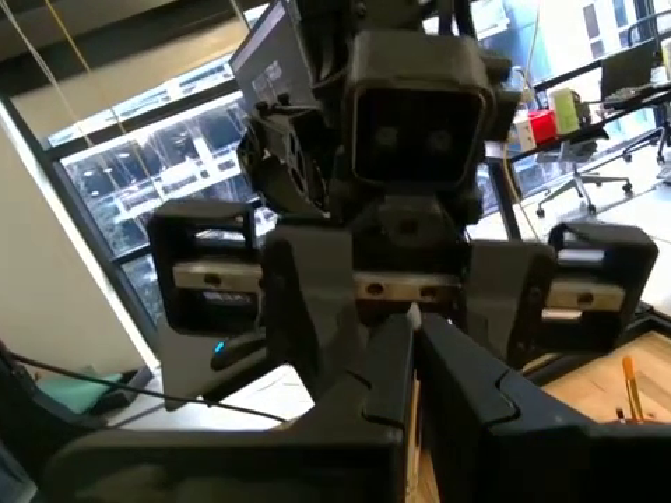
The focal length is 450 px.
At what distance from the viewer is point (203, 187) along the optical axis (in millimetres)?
3503

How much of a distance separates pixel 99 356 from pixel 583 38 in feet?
14.380

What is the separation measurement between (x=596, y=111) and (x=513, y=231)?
0.741 meters

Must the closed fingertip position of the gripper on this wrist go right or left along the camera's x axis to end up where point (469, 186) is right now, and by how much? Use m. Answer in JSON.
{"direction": "right", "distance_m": 0.031}

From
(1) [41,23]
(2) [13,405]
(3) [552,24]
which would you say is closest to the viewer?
(2) [13,405]

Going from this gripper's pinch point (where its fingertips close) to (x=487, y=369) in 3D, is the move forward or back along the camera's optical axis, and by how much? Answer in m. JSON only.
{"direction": "back", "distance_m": 0.036}

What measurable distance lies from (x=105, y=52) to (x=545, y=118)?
9.240 ft

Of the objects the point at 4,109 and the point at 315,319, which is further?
the point at 4,109

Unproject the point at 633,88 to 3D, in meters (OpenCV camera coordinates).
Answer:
(1.662, -0.909, 2.369)

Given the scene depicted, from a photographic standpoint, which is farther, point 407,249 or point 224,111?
point 224,111

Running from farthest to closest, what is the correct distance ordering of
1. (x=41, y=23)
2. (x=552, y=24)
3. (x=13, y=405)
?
1. (x=552, y=24)
2. (x=41, y=23)
3. (x=13, y=405)

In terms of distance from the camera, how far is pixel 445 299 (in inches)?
6.56

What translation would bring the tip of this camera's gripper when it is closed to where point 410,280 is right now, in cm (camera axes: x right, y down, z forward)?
(0.8, -0.8, 5.8)

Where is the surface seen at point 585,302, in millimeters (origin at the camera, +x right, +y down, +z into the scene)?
(96, 20, 166)

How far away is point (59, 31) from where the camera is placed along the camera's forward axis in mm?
2952

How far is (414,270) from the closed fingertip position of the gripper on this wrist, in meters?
0.064

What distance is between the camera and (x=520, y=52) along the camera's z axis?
3340 mm

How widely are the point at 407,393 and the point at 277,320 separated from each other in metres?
0.100

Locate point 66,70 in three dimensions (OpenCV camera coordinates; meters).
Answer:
(-1.759, -1.190, 3.115)

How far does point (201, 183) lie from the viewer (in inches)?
137.47

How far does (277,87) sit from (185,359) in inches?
25.19

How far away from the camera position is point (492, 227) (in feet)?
9.928

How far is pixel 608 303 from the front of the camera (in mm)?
164

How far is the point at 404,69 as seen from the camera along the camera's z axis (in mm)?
144

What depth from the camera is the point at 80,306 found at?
3.315m

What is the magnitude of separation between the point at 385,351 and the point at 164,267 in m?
0.120

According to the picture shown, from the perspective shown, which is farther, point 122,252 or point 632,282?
point 122,252
